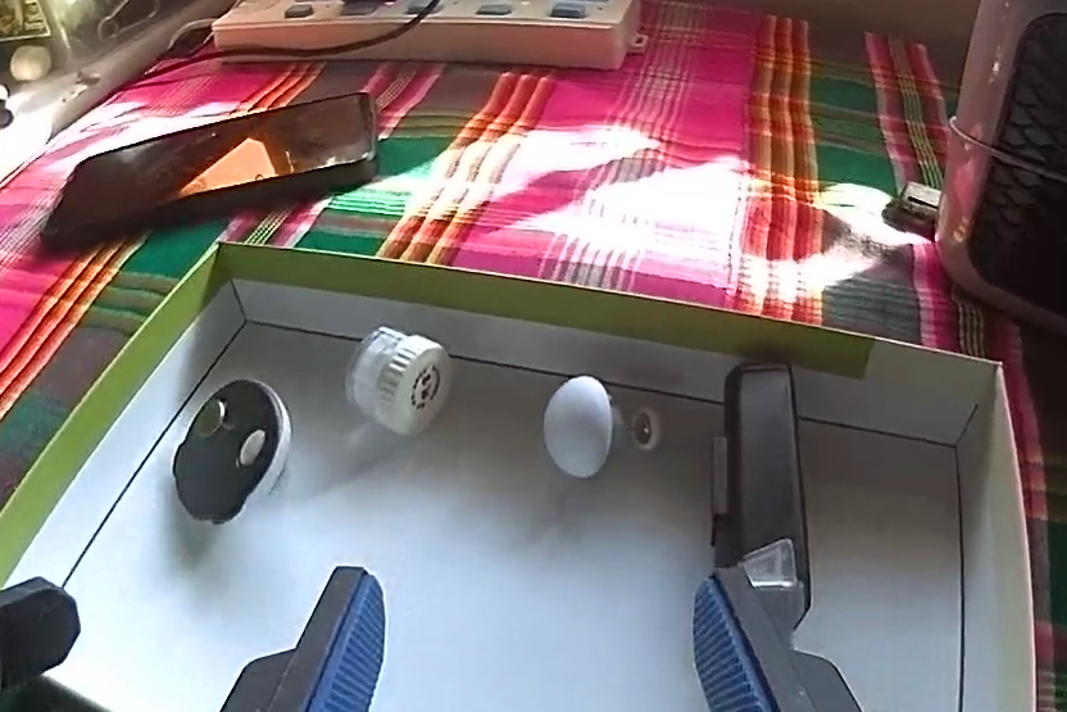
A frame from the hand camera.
<question>Horizontally in the image, is the white cap located at column 398, row 376 on the left or the right of the white ball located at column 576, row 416?</question>
<answer>Left</answer>
<question>Would a 1 centimeter gap between the fingers be wide enough for the white cap located at column 398, row 376?</question>
<answer>No</answer>
